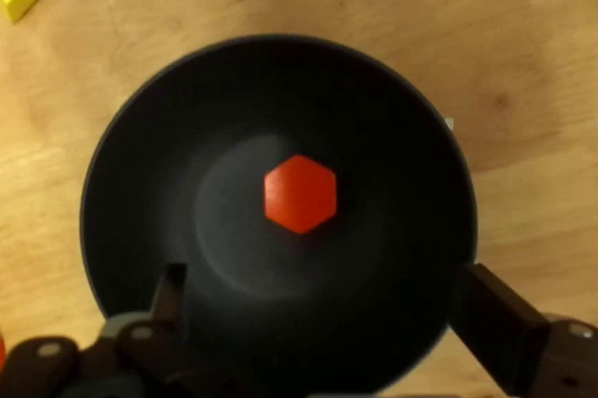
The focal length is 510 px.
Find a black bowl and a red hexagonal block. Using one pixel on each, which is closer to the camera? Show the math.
Black bowl: at (232, 322), depth ≈ 28.6 cm
Red hexagonal block: at (301, 194), depth ≈ 24.6 cm
Depths: 24.6 < 28.6
Closer: red hexagonal block
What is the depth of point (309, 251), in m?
0.282
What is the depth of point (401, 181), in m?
0.248
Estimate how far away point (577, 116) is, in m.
0.252
